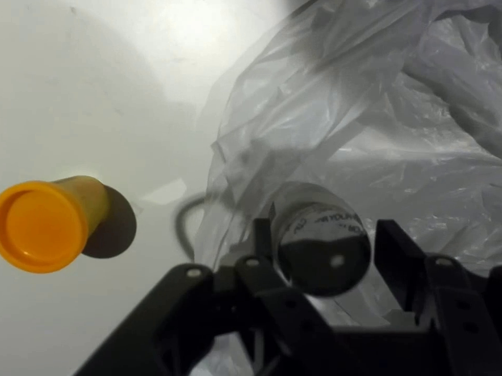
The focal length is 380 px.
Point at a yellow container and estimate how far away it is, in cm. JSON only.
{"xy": [47, 214], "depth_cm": 20.7}
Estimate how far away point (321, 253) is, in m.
0.157
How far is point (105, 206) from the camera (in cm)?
25.0
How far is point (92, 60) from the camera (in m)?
0.237
